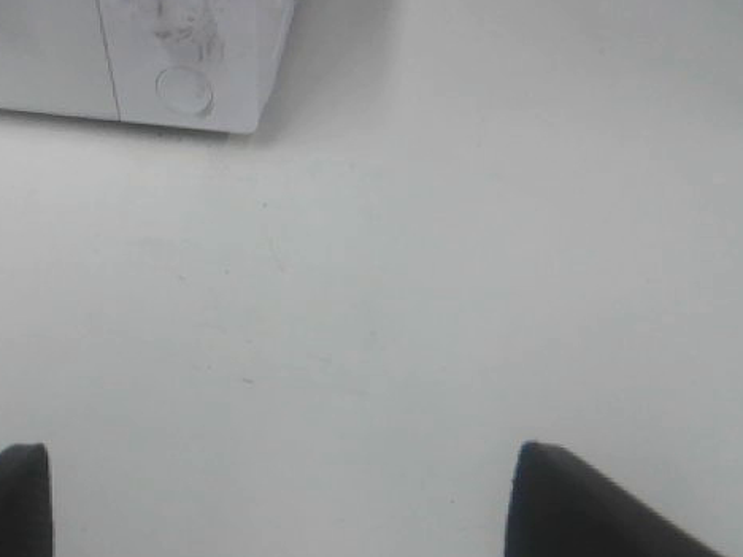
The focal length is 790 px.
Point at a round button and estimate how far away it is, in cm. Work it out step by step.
Location: (183, 88)
Edge pixels: (157, 91), (211, 91)
Size in the image = 211 - 157 = 54 px
True size ≈ 3.5 cm
Depth = focal length · true size / size in the image = 790 · 3.5 / 54 = 51.2 cm
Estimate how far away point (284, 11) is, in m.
0.558
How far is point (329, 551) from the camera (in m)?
0.361
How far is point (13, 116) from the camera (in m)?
0.557
